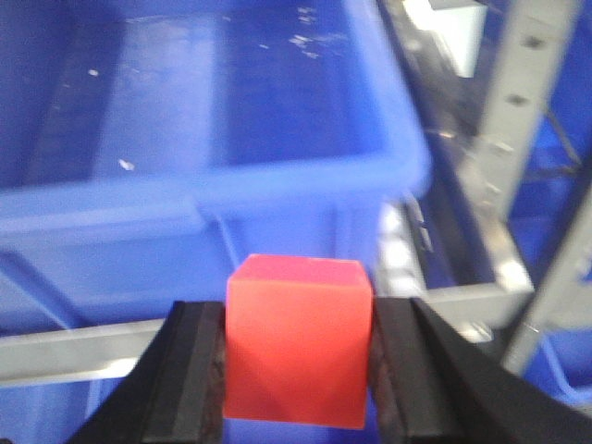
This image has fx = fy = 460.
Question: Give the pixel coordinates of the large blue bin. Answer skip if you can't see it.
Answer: (214,140)

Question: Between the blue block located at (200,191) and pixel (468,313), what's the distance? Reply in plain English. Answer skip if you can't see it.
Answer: skip

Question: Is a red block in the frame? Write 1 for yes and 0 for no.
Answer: 1

